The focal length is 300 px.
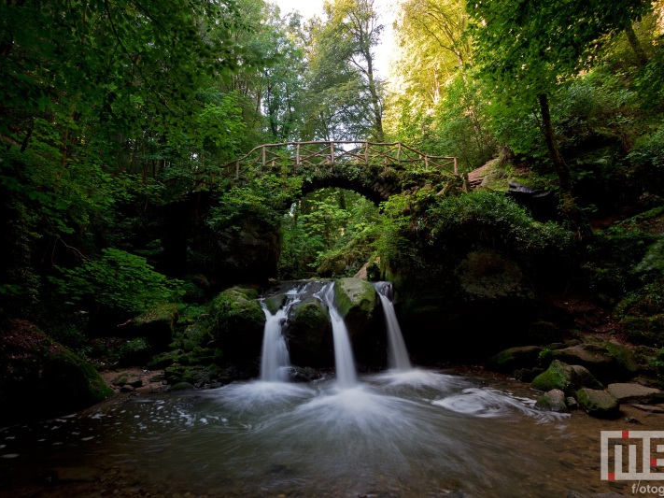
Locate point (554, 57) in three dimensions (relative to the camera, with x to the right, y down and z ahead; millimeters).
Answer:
(3398, -2949, 4727)

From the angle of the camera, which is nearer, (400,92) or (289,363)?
(289,363)

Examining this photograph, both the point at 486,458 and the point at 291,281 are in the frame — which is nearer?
the point at 486,458

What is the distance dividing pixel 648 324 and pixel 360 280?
5.75m

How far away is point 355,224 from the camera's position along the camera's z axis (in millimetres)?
13547

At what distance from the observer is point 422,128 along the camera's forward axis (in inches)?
602

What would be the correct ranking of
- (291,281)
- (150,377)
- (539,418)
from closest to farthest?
(539,418) < (150,377) < (291,281)

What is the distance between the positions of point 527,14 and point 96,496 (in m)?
7.37

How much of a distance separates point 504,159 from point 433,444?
33.2ft

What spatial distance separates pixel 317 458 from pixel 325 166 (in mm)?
10742

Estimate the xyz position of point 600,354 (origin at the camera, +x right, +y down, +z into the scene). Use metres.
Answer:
(4.66, 1.84, 5.41)

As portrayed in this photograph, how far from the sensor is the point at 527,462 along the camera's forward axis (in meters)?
3.13

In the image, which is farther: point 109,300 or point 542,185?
point 542,185

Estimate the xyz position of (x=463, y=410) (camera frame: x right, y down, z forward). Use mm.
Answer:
(2084, 2579, 4854)

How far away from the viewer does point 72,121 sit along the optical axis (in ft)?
17.5

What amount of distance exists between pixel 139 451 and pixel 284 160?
1007 cm

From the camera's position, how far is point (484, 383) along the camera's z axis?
5.95 meters

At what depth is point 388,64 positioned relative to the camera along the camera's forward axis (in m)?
19.8

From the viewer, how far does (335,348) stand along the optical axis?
284 inches

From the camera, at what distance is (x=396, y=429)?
168 inches

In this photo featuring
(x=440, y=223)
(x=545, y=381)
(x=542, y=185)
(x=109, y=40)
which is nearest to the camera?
(x=109, y=40)

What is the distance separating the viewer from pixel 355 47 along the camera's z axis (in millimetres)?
18677

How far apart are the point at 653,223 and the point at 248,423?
32.9 ft
